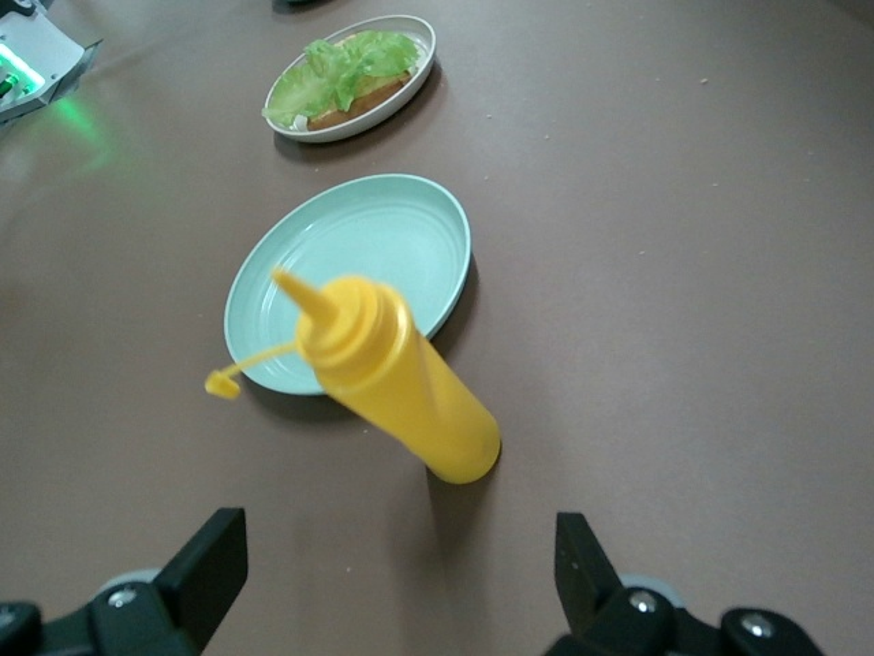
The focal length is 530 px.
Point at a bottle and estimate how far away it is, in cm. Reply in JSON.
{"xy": [359, 340], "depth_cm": 17.7}
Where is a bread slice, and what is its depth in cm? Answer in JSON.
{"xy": [392, 85], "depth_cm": 52.2}
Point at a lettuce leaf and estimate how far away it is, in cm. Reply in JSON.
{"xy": [337, 74], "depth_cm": 53.4}
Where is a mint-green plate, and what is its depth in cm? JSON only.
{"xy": [392, 228], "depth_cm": 42.0}
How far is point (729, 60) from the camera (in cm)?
41.0
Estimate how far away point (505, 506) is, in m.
0.279
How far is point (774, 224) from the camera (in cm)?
31.8
